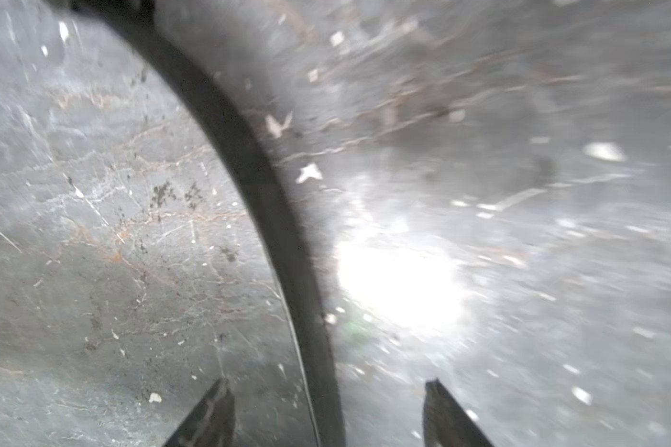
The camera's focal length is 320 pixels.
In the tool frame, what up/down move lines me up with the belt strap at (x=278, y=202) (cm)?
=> 2.4 cm up.
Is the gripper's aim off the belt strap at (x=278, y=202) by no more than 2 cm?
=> No.
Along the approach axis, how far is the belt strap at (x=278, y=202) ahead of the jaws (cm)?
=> 7.3 cm.
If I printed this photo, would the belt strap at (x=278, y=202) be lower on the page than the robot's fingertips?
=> No.
